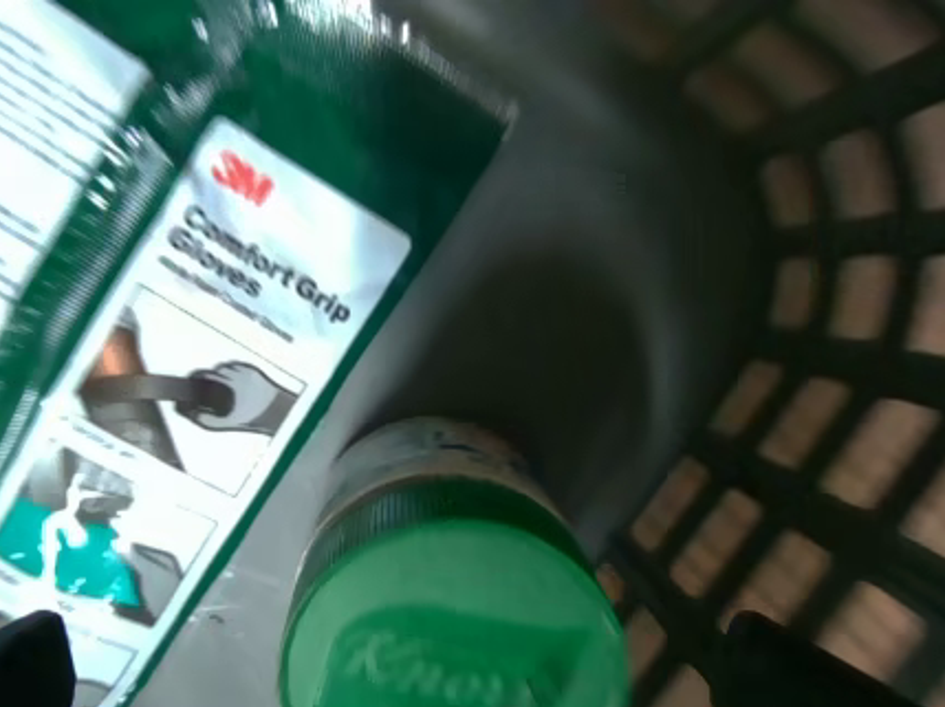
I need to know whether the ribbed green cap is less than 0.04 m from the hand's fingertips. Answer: yes
